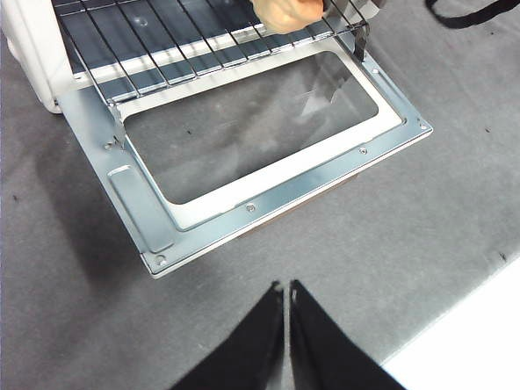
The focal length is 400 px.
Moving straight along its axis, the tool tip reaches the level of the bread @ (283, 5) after 23.7 cm.
